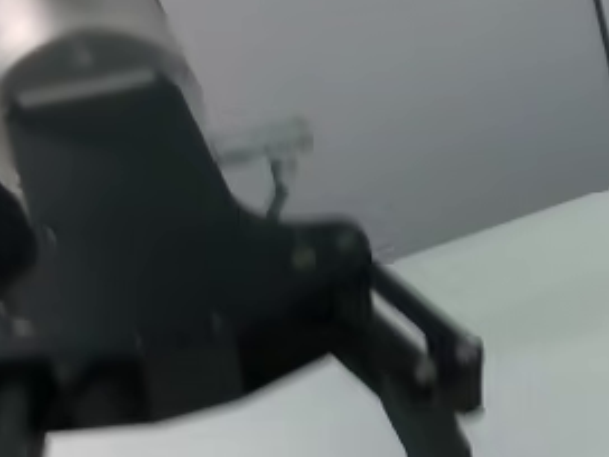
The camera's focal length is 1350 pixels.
What distance separates point (377,131) from the camera? (in cm) Format: JSON
Answer: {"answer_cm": 89.0}
Estimate depth: point (504,140). (in cm) Format: JSON
Answer: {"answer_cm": 90.5}
I want to know how far point (106,399) is from point (296,196). (in cm) Format: JSON
Answer: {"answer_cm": 56.5}
